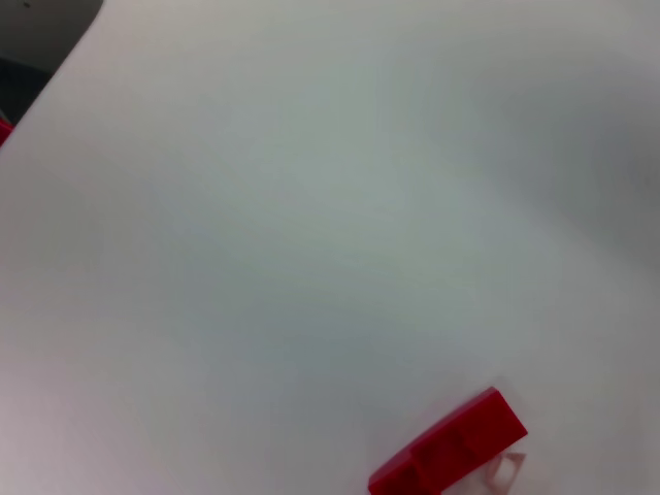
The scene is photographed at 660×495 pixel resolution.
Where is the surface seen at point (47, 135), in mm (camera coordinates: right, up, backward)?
(-88, 35, -192)

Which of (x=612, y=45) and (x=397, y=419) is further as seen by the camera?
(x=612, y=45)

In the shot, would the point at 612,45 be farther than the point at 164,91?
Yes

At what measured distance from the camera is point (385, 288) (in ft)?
0.656

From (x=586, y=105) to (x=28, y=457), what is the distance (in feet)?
0.704

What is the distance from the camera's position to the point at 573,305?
0.211 m

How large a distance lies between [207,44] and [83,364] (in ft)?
0.357

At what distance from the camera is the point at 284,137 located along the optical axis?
0.674 feet

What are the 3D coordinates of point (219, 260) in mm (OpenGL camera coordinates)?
(-36, -3, -192)

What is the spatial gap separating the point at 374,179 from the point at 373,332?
0.051 meters

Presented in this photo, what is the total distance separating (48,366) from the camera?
0.581ft

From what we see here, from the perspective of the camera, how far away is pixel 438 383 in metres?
0.196

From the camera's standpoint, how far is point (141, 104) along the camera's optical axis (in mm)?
199

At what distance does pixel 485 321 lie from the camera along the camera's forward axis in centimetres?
20.4

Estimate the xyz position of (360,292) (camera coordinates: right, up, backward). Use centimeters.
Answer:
(0.8, -1.3, -19.8)

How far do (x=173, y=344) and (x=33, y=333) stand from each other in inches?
1.52

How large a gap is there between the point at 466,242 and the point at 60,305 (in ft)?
0.418

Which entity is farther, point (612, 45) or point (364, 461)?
point (612, 45)

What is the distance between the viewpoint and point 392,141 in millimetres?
212

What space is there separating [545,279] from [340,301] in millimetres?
71

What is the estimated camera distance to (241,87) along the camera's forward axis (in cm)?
20.7
